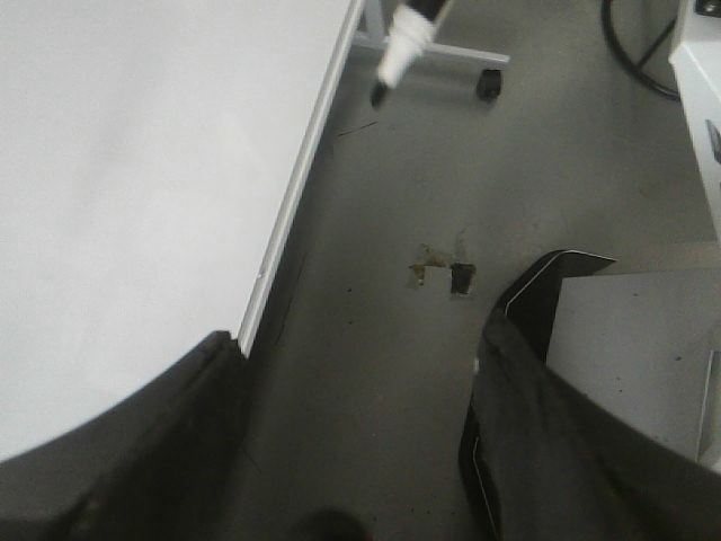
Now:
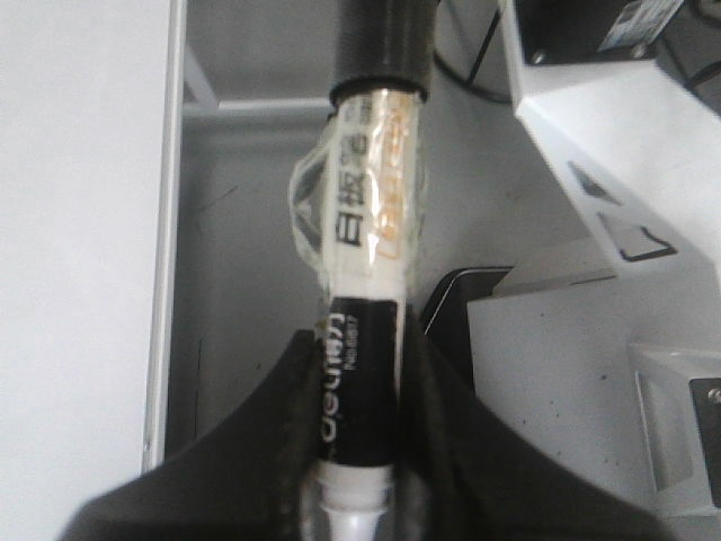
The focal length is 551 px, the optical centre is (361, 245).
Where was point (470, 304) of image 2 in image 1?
[566, 280]
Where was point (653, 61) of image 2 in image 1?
out of view
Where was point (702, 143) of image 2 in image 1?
out of view
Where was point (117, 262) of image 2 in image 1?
[278, 115]
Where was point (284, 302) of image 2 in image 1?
[390, 235]
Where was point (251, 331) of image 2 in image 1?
[354, 252]
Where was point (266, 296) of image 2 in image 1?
[375, 225]
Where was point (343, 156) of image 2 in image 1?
moved
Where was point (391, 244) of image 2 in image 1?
moved
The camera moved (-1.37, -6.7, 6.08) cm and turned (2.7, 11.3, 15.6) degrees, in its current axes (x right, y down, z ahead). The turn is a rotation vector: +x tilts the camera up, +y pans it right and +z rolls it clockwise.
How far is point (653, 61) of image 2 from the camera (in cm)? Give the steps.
Match in image 1: out of view, so can't triangulate
Estimated depth ≈ 41.1 cm
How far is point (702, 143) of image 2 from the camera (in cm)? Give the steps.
Match in image 1: out of view, so can't triangulate
Estimated depth ≈ 42.2 cm
